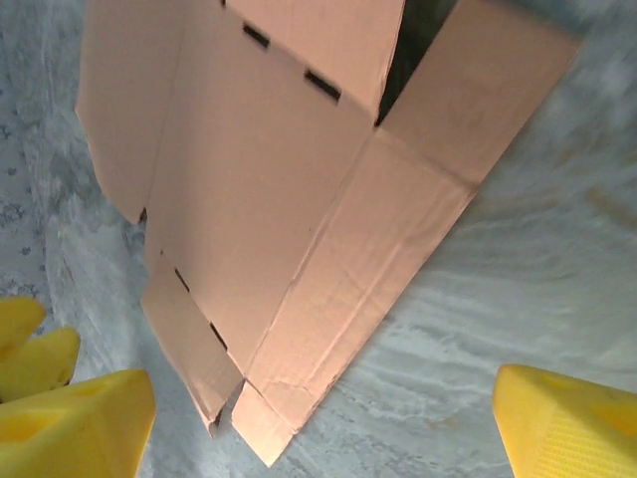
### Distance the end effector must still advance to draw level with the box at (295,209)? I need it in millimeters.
It's 80 millimeters.

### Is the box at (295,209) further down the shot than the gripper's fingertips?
No.

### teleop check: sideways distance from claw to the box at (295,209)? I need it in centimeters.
Probably 1 centimeter left.

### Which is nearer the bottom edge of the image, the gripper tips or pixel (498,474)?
Pixel (498,474) is closer to the bottom edge than the gripper tips.

